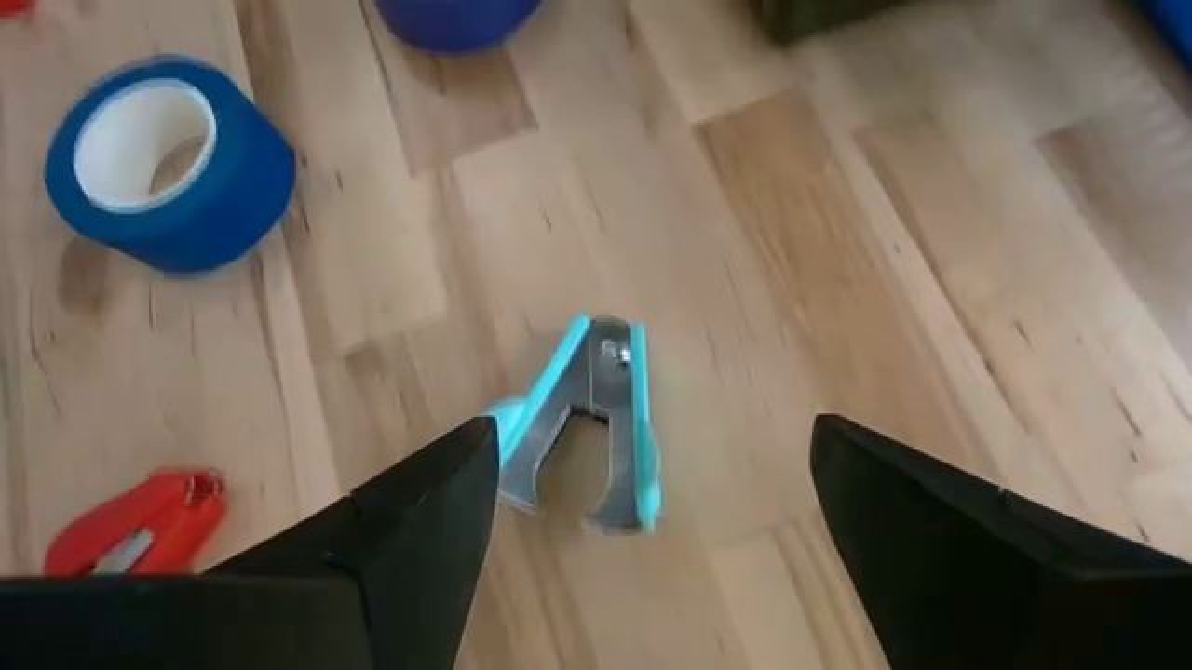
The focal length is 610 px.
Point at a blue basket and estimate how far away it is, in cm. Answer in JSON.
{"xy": [444, 36], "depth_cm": 19.5}
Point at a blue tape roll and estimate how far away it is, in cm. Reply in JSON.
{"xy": [168, 101], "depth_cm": 18.4}
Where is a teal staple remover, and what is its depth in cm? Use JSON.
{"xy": [593, 382], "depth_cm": 15.4}
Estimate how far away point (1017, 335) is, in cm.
16.0
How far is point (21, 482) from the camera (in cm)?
17.4
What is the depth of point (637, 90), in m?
0.193
